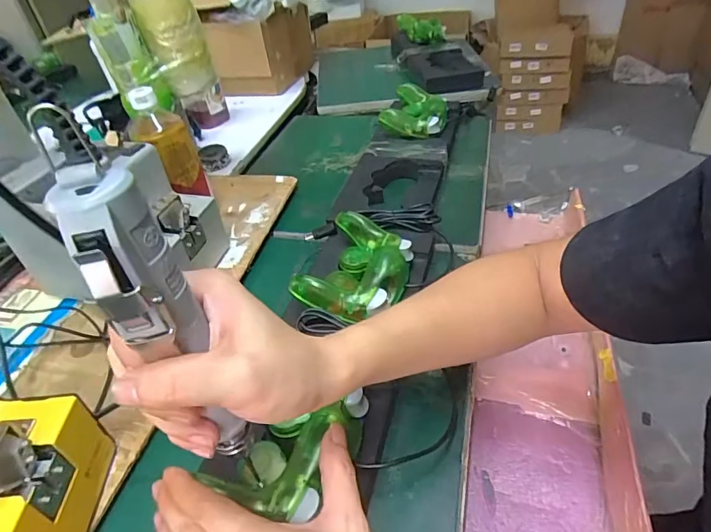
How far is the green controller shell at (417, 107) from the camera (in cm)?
77.5
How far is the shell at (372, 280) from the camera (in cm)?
47.9
